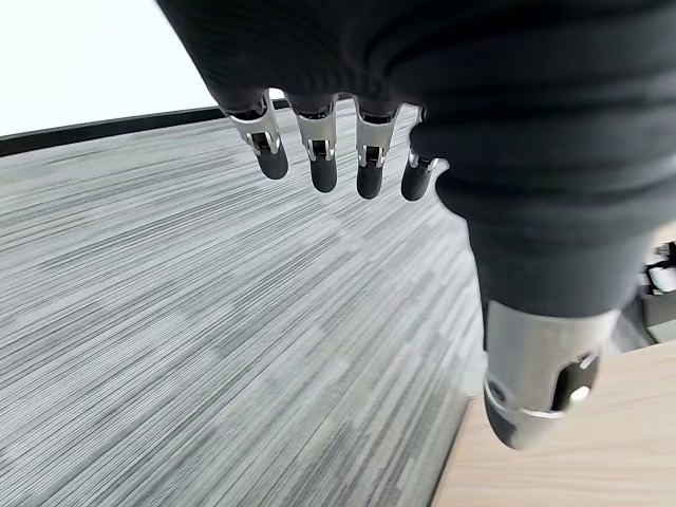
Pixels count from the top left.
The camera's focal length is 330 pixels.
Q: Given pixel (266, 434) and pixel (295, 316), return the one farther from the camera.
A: pixel (295, 316)
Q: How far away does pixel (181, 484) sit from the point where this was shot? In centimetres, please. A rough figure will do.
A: 55
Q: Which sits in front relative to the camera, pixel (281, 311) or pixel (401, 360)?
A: pixel (281, 311)
